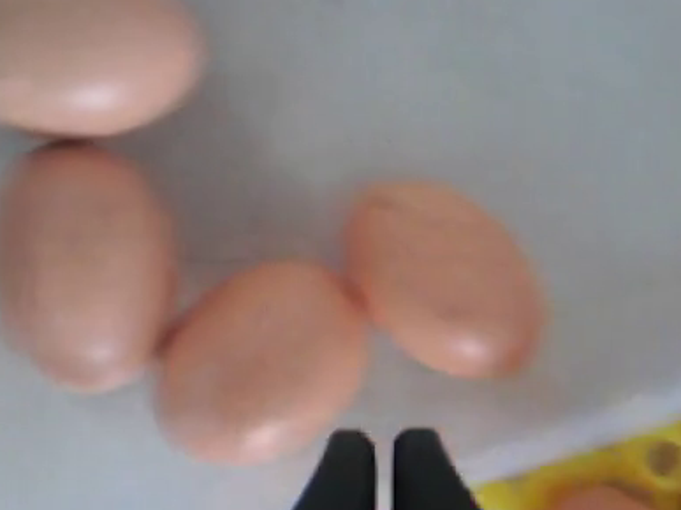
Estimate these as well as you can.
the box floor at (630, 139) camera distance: 9.7 in.
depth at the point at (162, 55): 7.5 in.
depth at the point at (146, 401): 9.4 in.
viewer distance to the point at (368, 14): 9.2 in.
